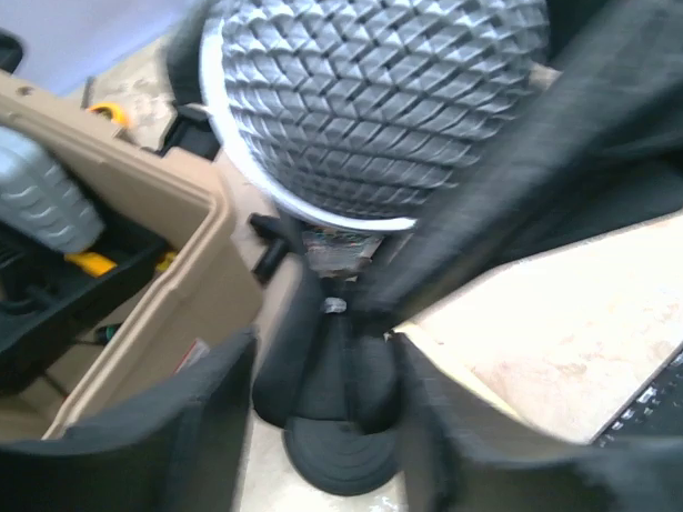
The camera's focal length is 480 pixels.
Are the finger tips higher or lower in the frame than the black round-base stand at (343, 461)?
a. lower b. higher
b. higher
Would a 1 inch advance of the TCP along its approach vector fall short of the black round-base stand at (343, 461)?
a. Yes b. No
a. Yes
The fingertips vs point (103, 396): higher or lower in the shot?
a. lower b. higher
b. higher
